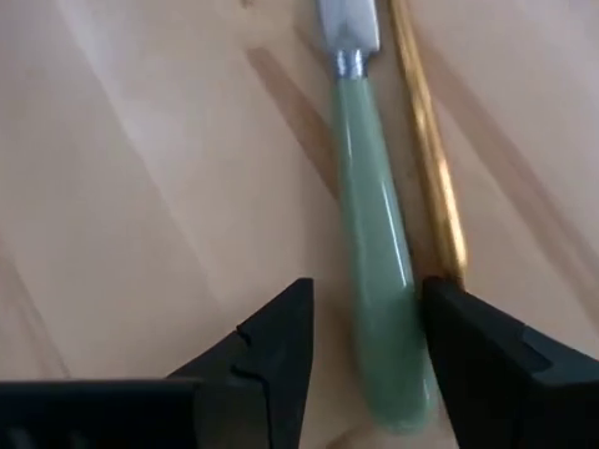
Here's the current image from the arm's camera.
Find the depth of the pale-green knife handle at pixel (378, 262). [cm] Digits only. 10.8
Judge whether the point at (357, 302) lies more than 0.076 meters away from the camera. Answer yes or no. yes
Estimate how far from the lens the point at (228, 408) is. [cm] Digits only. 4.4
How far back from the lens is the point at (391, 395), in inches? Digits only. 4.0
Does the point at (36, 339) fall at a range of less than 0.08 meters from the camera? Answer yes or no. no
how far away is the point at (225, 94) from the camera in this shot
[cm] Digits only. 13.0
